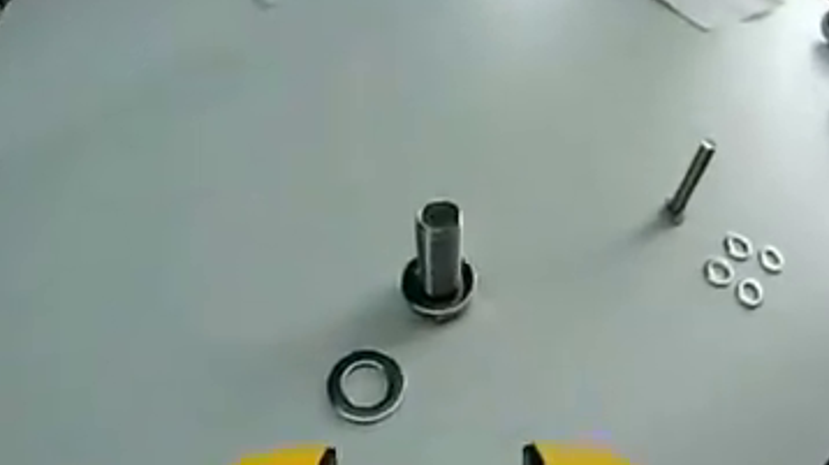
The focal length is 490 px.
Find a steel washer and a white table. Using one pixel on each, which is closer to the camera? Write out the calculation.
Steel washer: pixel (367, 385), depth ≈ 22.5 cm
White table: pixel (181, 135), depth ≈ 33.7 cm
Comparison: 22.5 < 33.7
Closer to the camera: steel washer
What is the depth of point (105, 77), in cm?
40.1
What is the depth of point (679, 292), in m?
0.25
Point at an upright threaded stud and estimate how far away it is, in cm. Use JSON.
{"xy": [441, 251], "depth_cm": 20.5}
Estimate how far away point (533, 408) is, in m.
0.22
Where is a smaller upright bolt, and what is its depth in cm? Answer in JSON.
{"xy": [691, 181], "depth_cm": 25.0}
